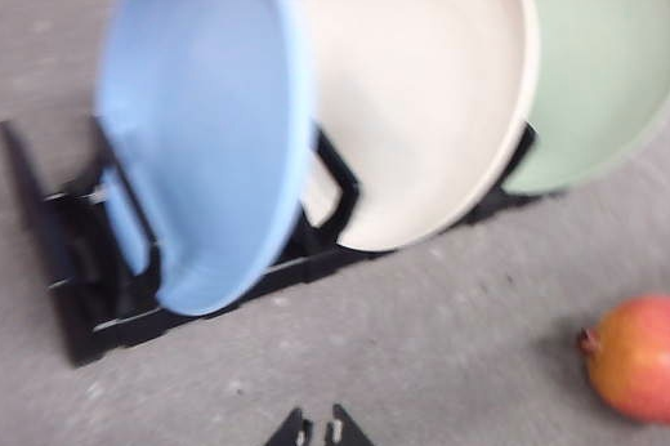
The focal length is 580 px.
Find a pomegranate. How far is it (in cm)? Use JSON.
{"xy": [650, 351], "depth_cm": 33.8}
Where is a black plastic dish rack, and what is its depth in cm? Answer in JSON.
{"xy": [108, 308], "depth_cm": 33.9}
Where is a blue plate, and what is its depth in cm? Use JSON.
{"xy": [205, 96], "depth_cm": 34.1}
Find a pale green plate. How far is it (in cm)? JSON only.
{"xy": [624, 38], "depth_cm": 40.8}
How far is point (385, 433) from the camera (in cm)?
34.3
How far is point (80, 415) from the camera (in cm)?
32.3
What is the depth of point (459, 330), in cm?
39.7
